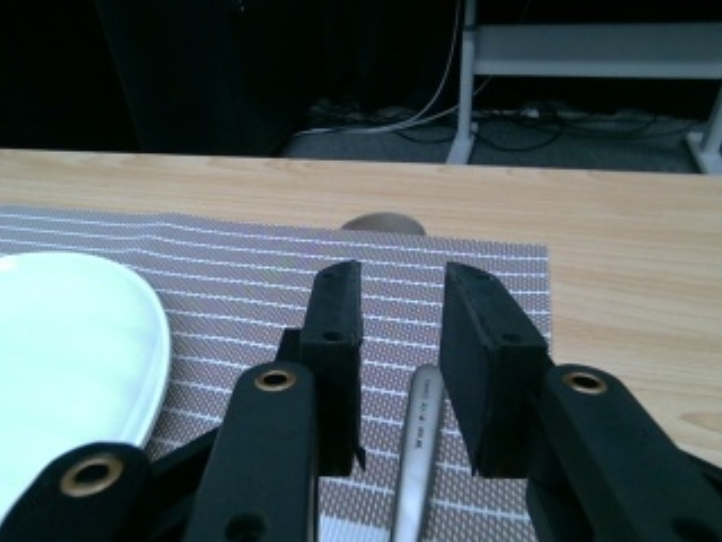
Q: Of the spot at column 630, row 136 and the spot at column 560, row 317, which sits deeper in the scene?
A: The spot at column 630, row 136 is further.
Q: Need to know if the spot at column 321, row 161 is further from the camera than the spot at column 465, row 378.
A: yes
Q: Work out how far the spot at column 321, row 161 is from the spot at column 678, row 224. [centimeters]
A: Roughly 21.8 cm in a straight line.
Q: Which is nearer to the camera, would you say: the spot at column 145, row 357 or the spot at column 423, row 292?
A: Pretty sure it's the spot at column 145, row 357.
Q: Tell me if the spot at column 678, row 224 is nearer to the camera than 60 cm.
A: yes
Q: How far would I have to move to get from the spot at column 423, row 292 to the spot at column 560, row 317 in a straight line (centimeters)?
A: It comes to 6.1 cm.
